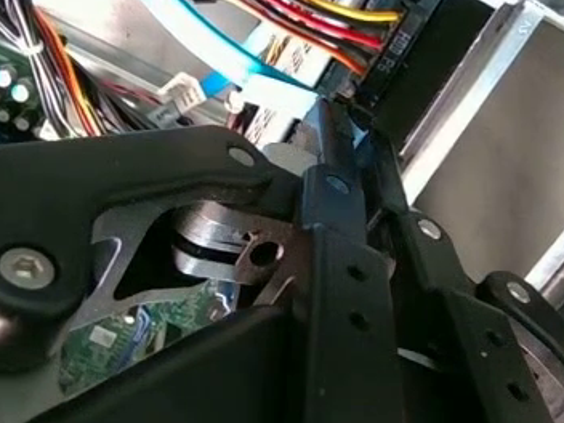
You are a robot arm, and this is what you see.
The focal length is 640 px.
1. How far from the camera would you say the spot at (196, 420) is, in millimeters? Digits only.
69
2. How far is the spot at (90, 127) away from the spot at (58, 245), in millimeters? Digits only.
186
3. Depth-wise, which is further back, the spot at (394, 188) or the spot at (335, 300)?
spot at (394, 188)
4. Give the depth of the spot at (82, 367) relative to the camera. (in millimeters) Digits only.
376
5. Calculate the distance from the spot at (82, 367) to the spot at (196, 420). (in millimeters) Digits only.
333
